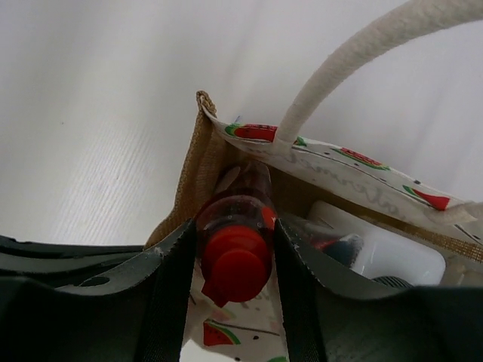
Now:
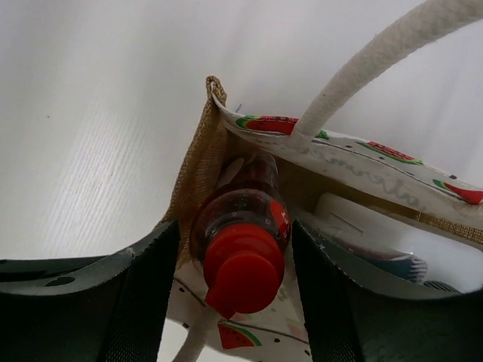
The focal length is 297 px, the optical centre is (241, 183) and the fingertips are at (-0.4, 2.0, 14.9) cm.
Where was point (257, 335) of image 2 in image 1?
[237, 335]
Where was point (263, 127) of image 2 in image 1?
[249, 135]
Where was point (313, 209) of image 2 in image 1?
[306, 215]
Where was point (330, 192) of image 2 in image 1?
[322, 201]
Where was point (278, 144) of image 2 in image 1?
[268, 153]
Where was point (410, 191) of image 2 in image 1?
[389, 200]
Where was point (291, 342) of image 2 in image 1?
[271, 337]
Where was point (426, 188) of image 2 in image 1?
[400, 195]
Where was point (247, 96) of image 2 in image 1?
[247, 106]
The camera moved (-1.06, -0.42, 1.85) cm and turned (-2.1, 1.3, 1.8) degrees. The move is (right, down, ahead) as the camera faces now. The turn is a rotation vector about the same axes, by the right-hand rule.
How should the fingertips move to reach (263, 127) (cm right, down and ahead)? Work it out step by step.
Same point in image 1: (249, 135)
Lens distortion: small
Without the rotation = (249, 135) rotated by (2.1, -1.3, -1.8) degrees = (241, 124)
Disparity in x = 241 − 263 = -22 px
Pixels from centre = 241 − 241 = 0 px
Depth = (focal length × move right − pixels from centre × move ahead) / disparity = (297 × (-1.06) − 0 × 1.85) / (-22) = (-314.82 − 0) / (-22) = -314.82 / (-22) = 14.3 cm
Right of the camera = (x − centre x) × depth / focal length = (263 − 241) × 14.3 / 297 = 1.1 cm
Down from the camera = (y − centre y) × depth / focal length = (127 − 183) × 14.3 / 297 = -2.7 cm
From the fingertips = (right, down, depth) − fingertips = (1.1, -2.7, 14.3) − (-0.4, 2.0, 14.9) = (1.5, -4.7, -0.6) cm
Between the fingers? no
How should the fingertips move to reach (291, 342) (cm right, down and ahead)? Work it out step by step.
Same point in image 1: (271, 337)
Lens distortion: small
Without the rotation = (271, 337) rotated by (2.1, -1.3, -1.8) degrees = (268, 322)
Disparity in x = 268 − 291 = -23 px
Pixels from centre = 268 − 241 = 27 px
Depth = (focal length × move right − pixels from centre × move ahead) / disparity = (297 × (-1.06) − 27 × 1.85) / (-23) = (-314.82 − 49.95) / (-23) = -364.77 / (-23) = 15.9 cm
Right of the camera = (x − centre x) × depth / focal length = (291 − 241) × 15.9 / 297 = 2.7 cm
Down from the camera = (y − centre y) × depth / focal length = (342 − 183) × 15.9 / 297 = 8.5 cm
From the fingertips = (right, down, depth) − fingertips = (2.7, 8.5, 15.9) − (-0.4, 2.0, 14.9) = (3.1, 6.5, 1.0) cm
Between the fingers? no
